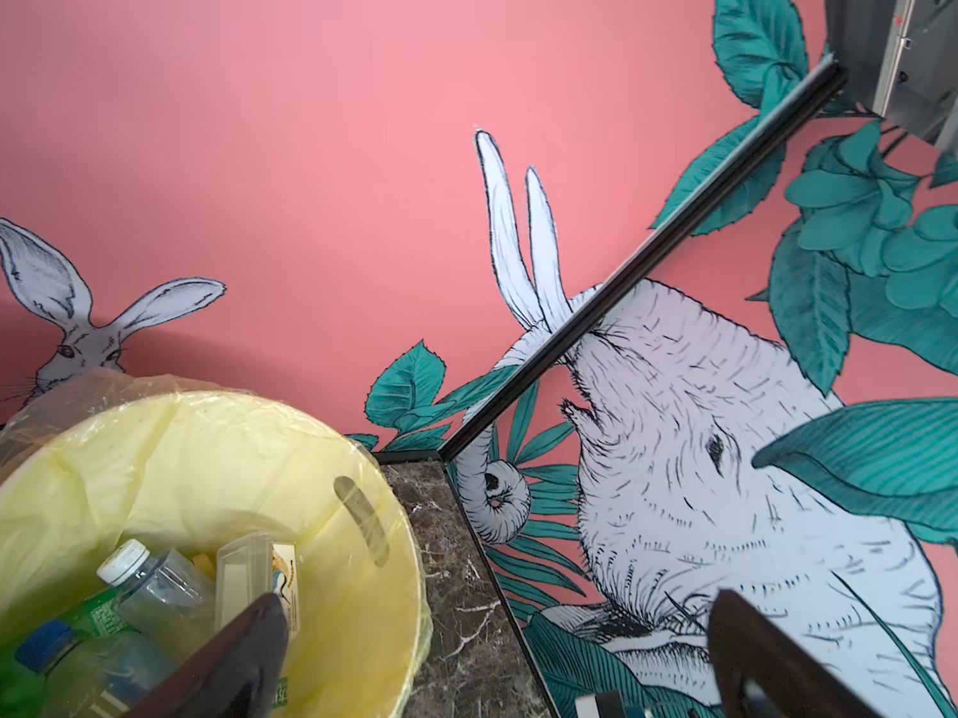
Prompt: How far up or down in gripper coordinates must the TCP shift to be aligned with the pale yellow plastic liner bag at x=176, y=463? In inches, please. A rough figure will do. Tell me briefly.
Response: Go 5 inches down.

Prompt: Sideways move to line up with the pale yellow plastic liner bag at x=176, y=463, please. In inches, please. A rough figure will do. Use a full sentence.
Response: The lateral shift required before the jaws line up with the pale yellow plastic liner bag at x=176, y=463 is 10 inches left.

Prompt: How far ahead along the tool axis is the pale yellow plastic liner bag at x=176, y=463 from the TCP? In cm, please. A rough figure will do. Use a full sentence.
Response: In the gripper's forward direction, the gap from the tips to the pale yellow plastic liner bag at x=176, y=463 measures 22 centimeters.

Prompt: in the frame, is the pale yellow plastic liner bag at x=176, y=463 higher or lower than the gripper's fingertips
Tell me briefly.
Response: The pale yellow plastic liner bag at x=176, y=463 is higher in the frame.

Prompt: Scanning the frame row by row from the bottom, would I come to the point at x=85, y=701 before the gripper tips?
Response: Yes.

